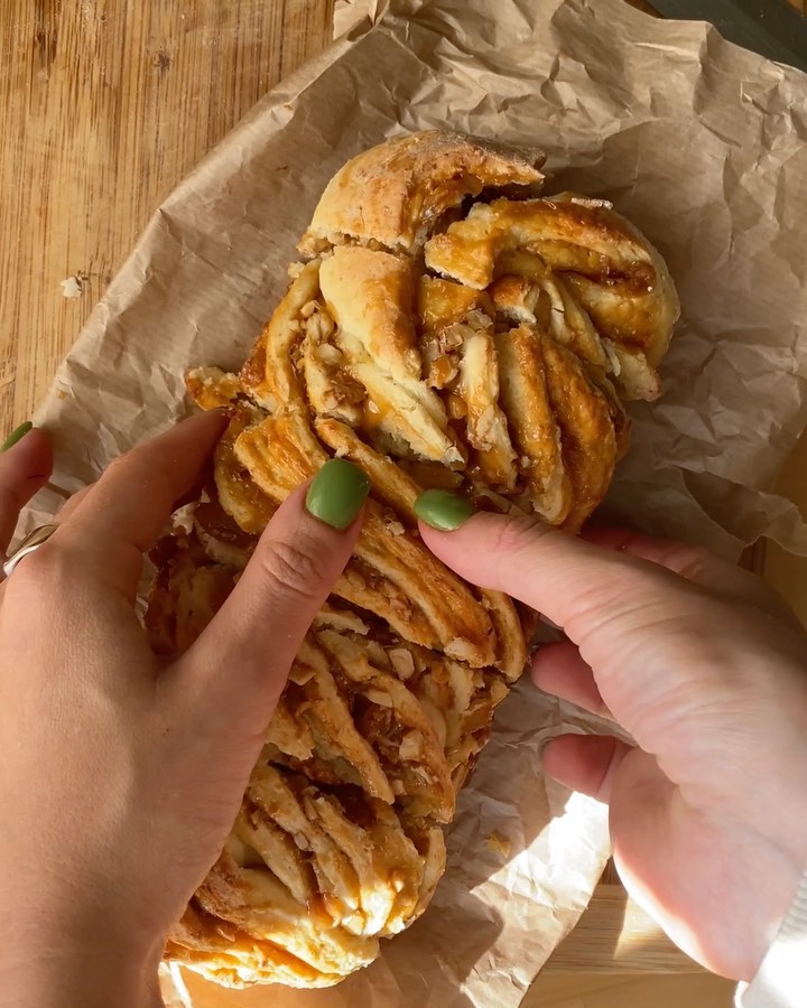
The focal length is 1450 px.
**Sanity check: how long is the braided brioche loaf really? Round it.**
I'd guess 0.26m.

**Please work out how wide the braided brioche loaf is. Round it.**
Around 0.11m across.

